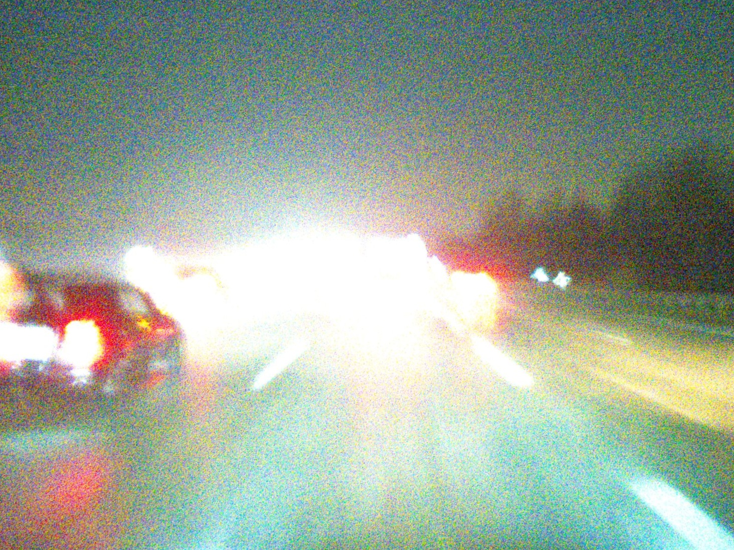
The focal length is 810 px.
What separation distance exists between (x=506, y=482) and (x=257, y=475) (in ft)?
6.14

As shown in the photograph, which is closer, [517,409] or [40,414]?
[40,414]

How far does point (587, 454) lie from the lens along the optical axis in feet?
21.7

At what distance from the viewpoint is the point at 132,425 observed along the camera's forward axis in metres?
8.16

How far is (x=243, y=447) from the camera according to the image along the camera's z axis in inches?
281

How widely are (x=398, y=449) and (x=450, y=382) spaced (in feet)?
13.4

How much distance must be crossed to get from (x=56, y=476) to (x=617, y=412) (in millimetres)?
5665

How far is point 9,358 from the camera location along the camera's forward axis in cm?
690

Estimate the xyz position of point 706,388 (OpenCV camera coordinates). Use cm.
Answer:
(467, 149, 1089)

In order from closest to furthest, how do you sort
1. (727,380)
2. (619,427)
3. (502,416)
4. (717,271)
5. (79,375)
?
(79,375) → (619,427) → (502,416) → (727,380) → (717,271)

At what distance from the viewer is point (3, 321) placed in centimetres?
705

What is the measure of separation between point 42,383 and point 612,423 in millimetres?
5404

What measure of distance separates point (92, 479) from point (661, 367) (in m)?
9.77

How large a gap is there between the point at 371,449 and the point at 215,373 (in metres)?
5.63

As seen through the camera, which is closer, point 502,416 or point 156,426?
point 156,426

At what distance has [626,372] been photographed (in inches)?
483

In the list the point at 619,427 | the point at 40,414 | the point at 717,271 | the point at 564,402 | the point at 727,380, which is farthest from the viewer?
the point at 717,271

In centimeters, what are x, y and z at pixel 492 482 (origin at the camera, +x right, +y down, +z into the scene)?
(93, 147, 596)

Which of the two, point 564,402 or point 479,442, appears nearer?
point 479,442

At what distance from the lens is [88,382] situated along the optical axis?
7.17 metres

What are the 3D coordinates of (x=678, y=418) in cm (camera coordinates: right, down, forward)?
(335, 148, 854)

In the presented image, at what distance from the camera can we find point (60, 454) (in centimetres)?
689

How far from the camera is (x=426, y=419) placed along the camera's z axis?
845cm
